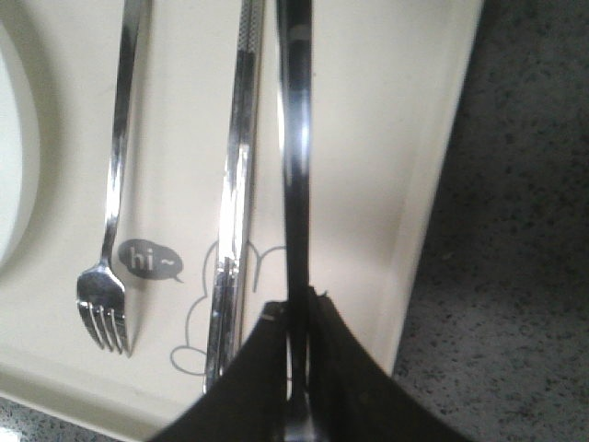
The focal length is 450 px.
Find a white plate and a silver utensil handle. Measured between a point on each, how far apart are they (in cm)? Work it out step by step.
White plate: pixel (391, 57), depth ≈ 17.0 cm
Silver utensil handle: pixel (224, 326), depth ≈ 20.6 cm
Offset across the image ≈ 12.9 cm
Depth offset = 20.6 - 17.0 = 3.6 cm
Total distance = √(offset across the image² + depth offset²) = √(12.9² + 3.6²) = 13.4 cm
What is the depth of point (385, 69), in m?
0.171
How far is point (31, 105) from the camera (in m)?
0.195
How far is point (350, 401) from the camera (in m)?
0.070
